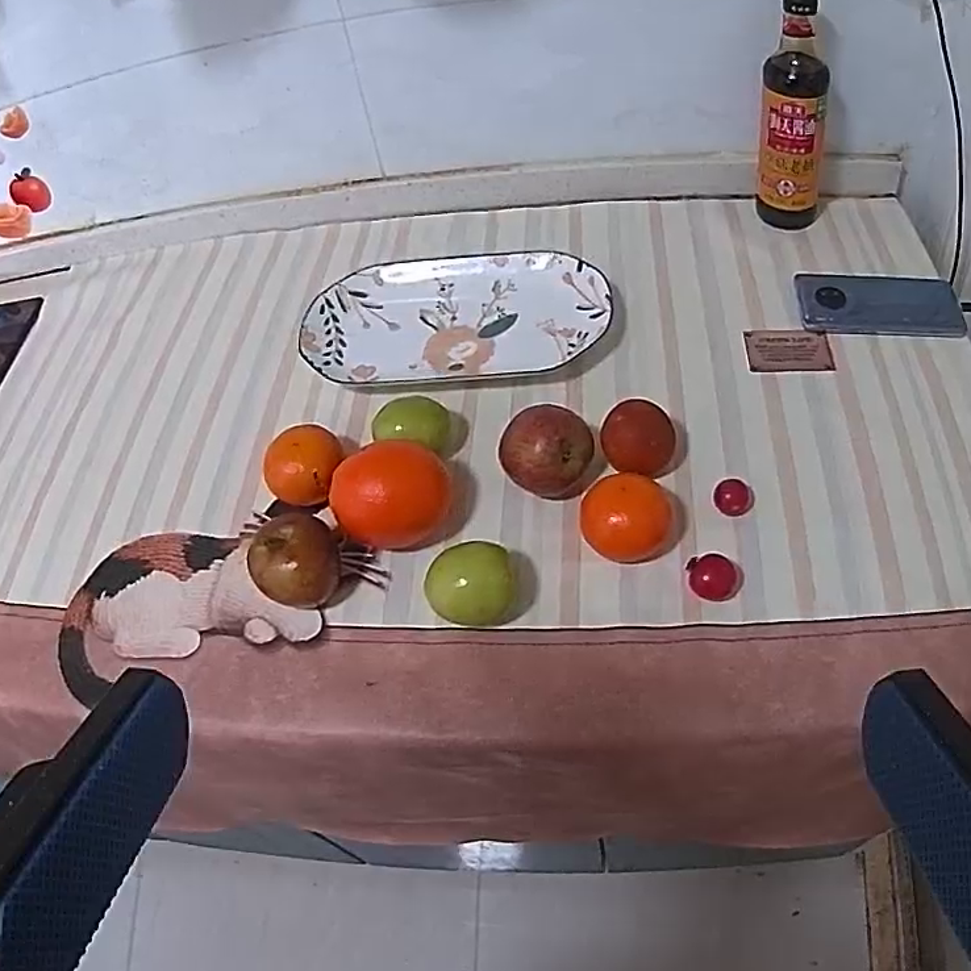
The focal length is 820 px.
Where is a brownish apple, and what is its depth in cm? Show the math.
Pixel: (547, 448)
Edges: (508, 423), (586, 475)
Span in pixels = sqrt((586 - 508)^2 + (475 - 423)^2) = 94 px
True span ≈ 6.6 cm
Distance = focal length * true span / span in pixels = 820 * 6.6 / 94 = 57.6 cm
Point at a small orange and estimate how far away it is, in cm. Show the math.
Pixel: (629, 513)
Edges: (579, 517), (672, 517)
Span in pixels = 672 - 579 = 93 px
True span ≈ 6.2 cm
Distance = focal length * true span / span in pixels = 820 * 6.2 / 93 = 54.7 cm
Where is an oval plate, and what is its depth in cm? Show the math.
Pixel: (526, 312)
Edges: (297, 334), (611, 305)
Span in pixels = sqrt((611 - 297)^2 + (334 - 305)^2) = 315 px
True span ≈ 27.9 cm
Distance = focal length * true span / span in pixels = 820 * 27.9 / 315 = 72.6 cm
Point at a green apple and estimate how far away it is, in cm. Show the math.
Pixel: (467, 584)
Edges: (424, 583), (515, 583)
Span in pixels = 515 - 424 = 91 px
True span ≈ 5.9 cm
Distance = focal length * true span / span in pixels = 820 * 5.9 / 91 = 53.2 cm
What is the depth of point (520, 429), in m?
0.577
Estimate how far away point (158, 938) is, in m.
1.051
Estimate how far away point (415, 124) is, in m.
0.770
